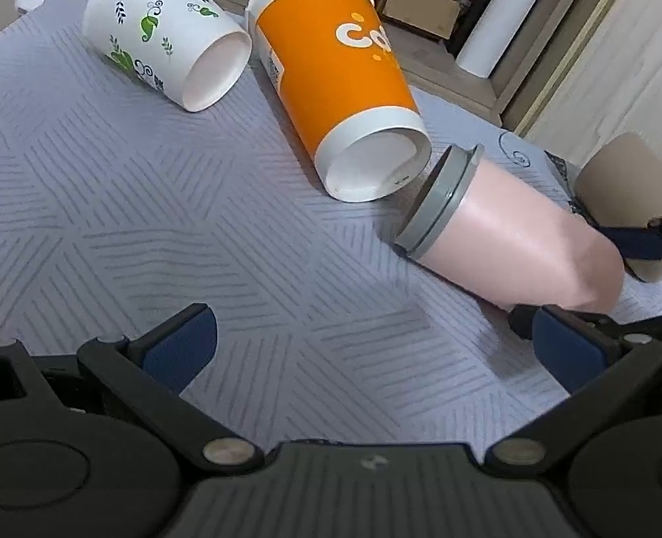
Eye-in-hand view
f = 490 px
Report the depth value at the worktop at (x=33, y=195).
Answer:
roughly 19.6cm
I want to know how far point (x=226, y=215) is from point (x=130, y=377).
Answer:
roughly 16.4cm
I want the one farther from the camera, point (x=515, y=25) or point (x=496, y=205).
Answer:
point (x=515, y=25)
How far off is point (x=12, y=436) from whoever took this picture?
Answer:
roughly 6.3cm
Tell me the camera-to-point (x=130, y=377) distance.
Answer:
roughly 8.4cm
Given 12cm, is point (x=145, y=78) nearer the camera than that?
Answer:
no
